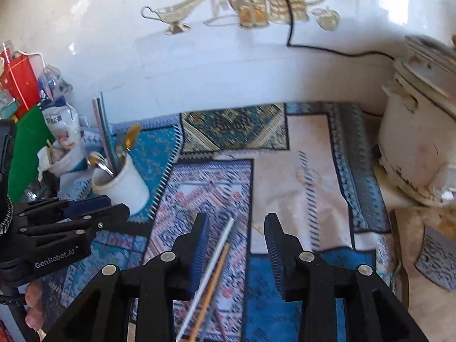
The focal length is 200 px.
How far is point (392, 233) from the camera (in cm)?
23.9
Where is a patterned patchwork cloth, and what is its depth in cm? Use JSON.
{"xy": [251, 127], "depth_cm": 42.7}
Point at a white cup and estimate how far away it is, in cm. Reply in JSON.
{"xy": [128, 189], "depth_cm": 30.8}
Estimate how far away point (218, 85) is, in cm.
38.7
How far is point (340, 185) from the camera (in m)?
0.323
